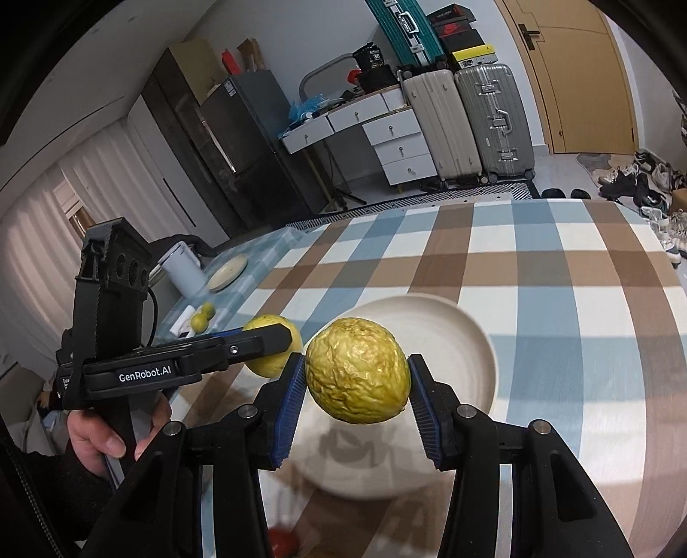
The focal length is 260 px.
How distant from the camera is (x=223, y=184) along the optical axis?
87.79 inches

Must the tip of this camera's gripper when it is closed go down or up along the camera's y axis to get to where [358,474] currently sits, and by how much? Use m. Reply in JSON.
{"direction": "down", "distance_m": 0.101}

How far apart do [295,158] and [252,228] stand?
38.60 inches

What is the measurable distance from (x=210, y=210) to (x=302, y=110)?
5.448 feet

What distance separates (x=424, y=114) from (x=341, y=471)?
1.678m

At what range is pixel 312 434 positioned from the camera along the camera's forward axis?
0.216m

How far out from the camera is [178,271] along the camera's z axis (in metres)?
0.935

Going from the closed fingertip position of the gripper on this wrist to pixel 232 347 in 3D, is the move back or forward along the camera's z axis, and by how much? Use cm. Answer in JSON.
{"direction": "forward", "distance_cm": 2.2}

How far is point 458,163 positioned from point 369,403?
1702mm

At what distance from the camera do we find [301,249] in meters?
0.558

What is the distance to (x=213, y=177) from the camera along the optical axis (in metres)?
2.194

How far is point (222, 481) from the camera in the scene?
46 millimetres

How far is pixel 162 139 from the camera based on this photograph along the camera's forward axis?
1.952m

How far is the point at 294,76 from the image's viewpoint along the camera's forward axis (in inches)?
63.80

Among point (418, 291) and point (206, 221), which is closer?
point (418, 291)

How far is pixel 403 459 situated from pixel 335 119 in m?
1.820

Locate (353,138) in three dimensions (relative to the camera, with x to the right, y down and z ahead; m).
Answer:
(-0.018, -1.322, 1.916)

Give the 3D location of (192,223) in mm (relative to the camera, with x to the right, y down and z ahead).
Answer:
(-2106, -947, 2833)

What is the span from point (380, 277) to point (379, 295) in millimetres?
40

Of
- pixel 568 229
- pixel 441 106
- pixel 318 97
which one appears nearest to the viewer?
pixel 568 229

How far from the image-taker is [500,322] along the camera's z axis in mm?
225

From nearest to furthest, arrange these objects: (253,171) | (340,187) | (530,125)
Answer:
(530,125)
(253,171)
(340,187)

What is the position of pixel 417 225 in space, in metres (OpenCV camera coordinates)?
(0.103, -0.118, 0.421)

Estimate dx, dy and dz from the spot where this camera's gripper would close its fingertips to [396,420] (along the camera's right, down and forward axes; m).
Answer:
(0.033, 0.066, 0.069)

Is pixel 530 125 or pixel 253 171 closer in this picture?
pixel 530 125

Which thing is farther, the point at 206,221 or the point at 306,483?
the point at 206,221

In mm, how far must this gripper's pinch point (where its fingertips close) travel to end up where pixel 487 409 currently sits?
102
